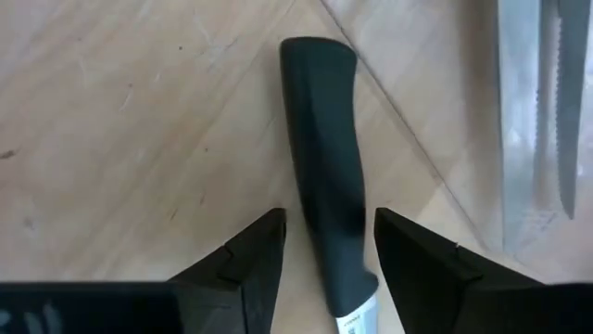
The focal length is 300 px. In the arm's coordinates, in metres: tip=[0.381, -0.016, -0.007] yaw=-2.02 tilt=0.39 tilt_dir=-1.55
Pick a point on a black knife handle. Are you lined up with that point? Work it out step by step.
Black knife handle: pixel (319, 167)
Where the gripper would land: (326, 219)
Error right in the picture ≈ -0.006 m
Error up in the picture ≈ 0.021 m
Picture right, in the arm's axes = (cos(yaw), sin(yaw)) = (cos(-2.02), sin(-2.02)) = (-0.434, -0.901)
Picture up, in the arm's axes = (-sin(yaw), cos(yaw)) = (0.901, -0.434)
Move = error right · picture right + error up · picture up = -0.006 · (-0.434, -0.901) + 0.021 · (0.901, -0.434) = (0.022, -0.004) m
Goal = tip + move = (0.381, -0.016) + (0.022, -0.004) = (0.403, -0.020) m
Length of the move = √(0.022² + (-0.004)²) = 0.022 m
Lined up (within 0.02 m)? 0.022 ≥ 0.02, so no
